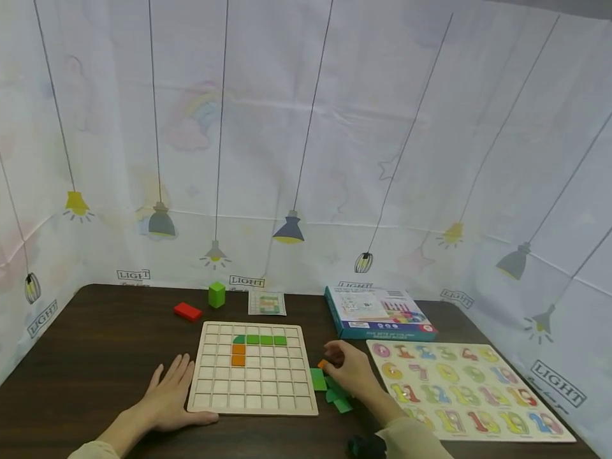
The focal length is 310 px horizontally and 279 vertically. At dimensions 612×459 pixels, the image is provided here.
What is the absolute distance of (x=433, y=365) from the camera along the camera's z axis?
0.691 meters

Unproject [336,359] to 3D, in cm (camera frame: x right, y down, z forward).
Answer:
(6.0, 29.2, 65.0)

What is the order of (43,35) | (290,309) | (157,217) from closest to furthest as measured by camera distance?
(43,35), (157,217), (290,309)

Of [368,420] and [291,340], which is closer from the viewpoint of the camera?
[368,420]

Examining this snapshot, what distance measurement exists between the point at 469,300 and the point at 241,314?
0.593 metres

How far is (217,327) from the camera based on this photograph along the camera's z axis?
69.4 centimetres

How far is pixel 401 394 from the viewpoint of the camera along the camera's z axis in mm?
611

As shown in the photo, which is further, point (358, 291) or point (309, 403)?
point (358, 291)

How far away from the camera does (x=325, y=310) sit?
2.643 ft

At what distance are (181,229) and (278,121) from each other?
356mm

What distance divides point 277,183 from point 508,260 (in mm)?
570

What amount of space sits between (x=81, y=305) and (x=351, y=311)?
2.128ft

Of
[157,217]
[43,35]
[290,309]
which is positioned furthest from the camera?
[290,309]

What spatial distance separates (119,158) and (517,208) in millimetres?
885

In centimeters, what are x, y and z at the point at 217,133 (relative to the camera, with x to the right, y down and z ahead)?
(-17.6, -21.2, 60.6)

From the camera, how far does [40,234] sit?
21.97 inches

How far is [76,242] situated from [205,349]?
0.432 meters

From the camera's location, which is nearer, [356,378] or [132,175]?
[356,378]

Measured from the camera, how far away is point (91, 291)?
2.481 feet

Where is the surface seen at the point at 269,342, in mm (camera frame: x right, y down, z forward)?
(-79, 270, 673)

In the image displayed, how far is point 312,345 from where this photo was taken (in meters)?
0.684

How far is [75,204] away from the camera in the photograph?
0.654m

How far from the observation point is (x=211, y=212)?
2.266 ft
